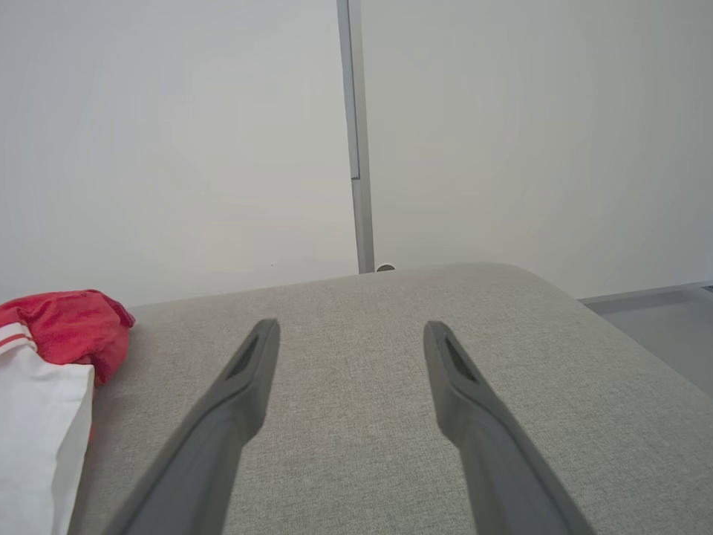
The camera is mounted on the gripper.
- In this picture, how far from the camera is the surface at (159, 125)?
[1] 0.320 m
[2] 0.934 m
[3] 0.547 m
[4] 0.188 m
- 3
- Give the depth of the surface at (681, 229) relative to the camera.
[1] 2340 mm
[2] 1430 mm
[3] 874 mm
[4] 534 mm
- 3
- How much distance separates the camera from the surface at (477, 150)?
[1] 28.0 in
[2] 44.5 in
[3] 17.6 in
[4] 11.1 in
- 1
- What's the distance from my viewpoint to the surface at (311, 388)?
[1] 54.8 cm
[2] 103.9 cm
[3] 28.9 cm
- 3
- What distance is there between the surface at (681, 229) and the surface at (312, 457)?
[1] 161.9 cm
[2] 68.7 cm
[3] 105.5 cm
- 3
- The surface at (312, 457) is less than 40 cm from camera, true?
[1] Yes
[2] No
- 1
